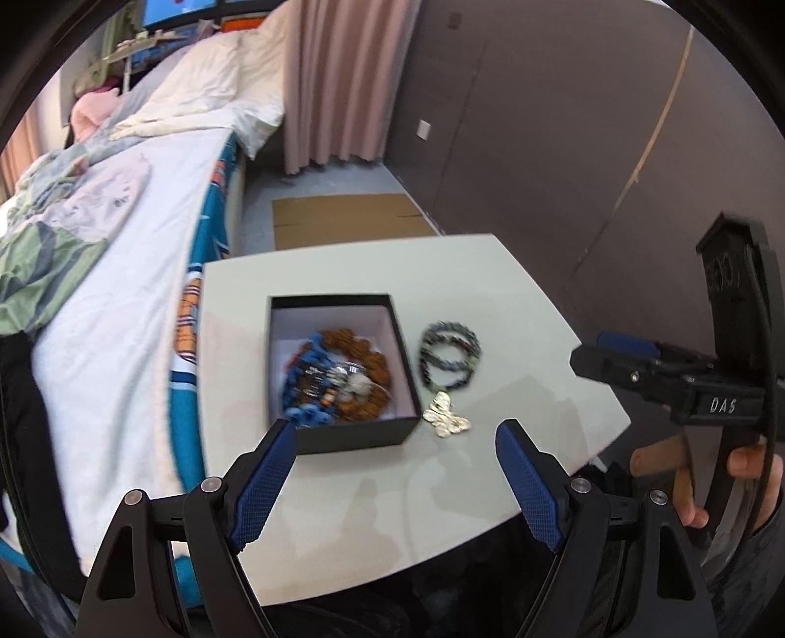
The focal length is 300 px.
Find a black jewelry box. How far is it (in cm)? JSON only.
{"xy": [295, 317], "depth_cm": 25.4}
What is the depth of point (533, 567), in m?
0.51
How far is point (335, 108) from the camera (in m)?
1.20
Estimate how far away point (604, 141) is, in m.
0.48
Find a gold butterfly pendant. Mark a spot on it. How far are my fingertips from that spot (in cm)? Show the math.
Where the fingertips would meet: pixel (394, 419), depth ≈ 13.1 cm
Gold butterfly pendant: pixel (440, 415), depth ≈ 26.2 cm
Forward = object depth - fingertip depth = 26.2 - 13.1 = 13.1 cm
Right of the fingertips ≈ 4.1 cm
Down from the fingertips ≈ 3.1 cm
Straight-line distance = sqrt(forward^2 + right^2 + down^2) = sqrt(13.1^2 + 4.1^2 + 3.1^2) = 14.1 cm
